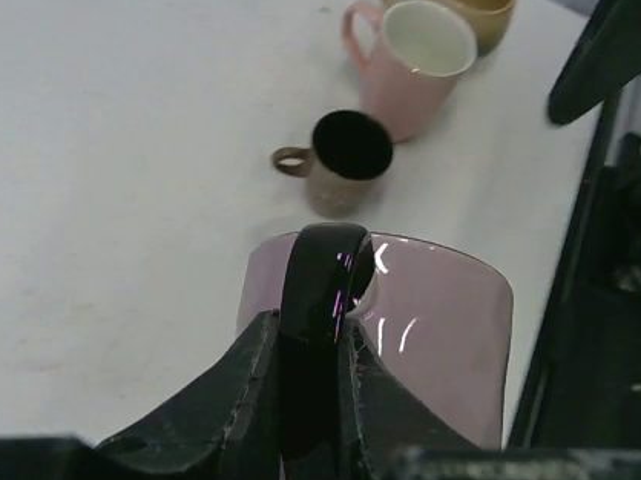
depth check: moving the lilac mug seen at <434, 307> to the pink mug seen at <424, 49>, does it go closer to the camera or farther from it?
Farther
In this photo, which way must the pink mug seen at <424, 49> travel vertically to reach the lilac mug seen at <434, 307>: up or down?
Down
